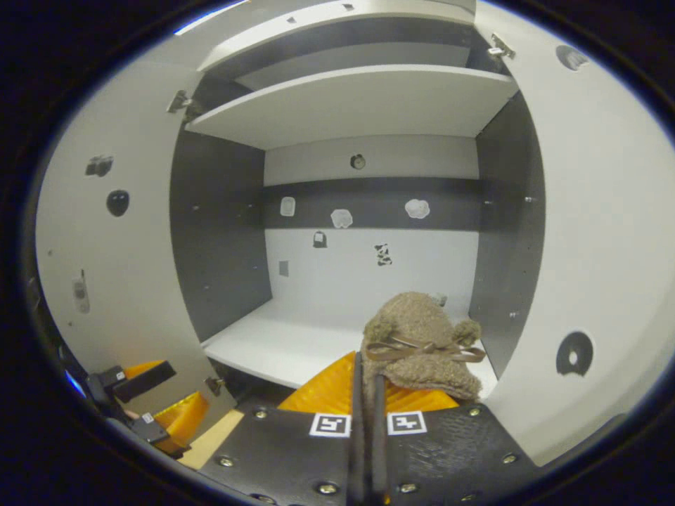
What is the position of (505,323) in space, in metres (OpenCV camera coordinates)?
(0.222, 0.109, 0.227)

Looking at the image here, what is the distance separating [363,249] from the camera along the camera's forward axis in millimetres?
489

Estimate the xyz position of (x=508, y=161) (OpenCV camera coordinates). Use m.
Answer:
(0.227, -0.145, 0.217)

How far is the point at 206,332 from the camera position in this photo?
355mm

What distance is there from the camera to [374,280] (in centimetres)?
49.5

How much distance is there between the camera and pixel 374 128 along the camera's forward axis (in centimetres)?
37.9

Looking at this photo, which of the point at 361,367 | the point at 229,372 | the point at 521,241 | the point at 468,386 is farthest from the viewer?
the point at 229,372

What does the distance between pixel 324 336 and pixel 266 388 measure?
0.822ft

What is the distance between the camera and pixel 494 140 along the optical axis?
0.252 m

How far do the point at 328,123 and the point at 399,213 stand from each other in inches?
9.94

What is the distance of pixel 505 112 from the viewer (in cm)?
18.4

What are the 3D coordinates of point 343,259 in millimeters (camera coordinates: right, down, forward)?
(13, 17, 510)

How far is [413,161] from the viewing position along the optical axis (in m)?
0.410

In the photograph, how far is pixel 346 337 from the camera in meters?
0.394

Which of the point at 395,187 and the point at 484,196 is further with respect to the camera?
the point at 395,187

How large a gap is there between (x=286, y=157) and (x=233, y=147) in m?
0.139

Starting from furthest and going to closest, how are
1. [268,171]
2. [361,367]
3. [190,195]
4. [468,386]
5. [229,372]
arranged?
[268,171]
[229,372]
[190,195]
[361,367]
[468,386]

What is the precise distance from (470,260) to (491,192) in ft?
0.569

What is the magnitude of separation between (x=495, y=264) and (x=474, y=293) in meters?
0.131

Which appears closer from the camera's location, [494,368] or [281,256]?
[494,368]

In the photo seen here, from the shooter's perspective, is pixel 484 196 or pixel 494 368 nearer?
pixel 494 368

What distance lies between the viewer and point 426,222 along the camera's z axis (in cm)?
43.0

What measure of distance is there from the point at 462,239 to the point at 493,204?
126mm
